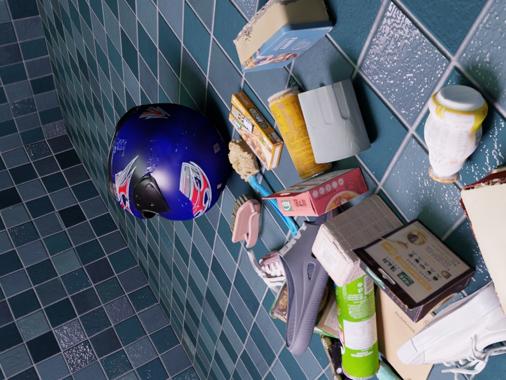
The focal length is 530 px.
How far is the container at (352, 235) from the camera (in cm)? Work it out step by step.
Opposite edges: (321, 265), (393, 212)
True span across the line of sight ≈ 13.5 cm
Span in pixels = √((393 - 321)² + (265 - 212)²) = 89 px
Depth = focal length × true span / span in pixels = 530 × 13.5 / 89 = 80.4 cm
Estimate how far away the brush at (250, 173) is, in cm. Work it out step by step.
Opposite edges: (232, 139), (292, 235)
True span across the line of sight ≈ 23.7 cm
Span in pixels = √((292 - 232)² + (235 - 139)²) = 113 px
Depth = focal length × true span / span in pixels = 530 × 23.7 / 113 = 111.2 cm
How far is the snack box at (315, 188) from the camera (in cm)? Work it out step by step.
Opposite edges: (280, 210), (363, 175)
True span across the line of sight ≈ 14.4 cm
Span in pixels = √((363 - 280)² + (210 - 175)²) = 90 px
Depth = focal length × true span / span in pixels = 530 × 14.4 / 90 = 84.8 cm
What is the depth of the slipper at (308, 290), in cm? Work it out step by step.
Opposite edges: (318, 216), (299, 354)
True span across the line of sight ≈ 23.3 cm
Span in pixels = √((318 - 299)² + (354 - 216)²) = 139 px
Depth = focal length × true span / span in pixels = 530 × 23.3 / 139 = 88.8 cm
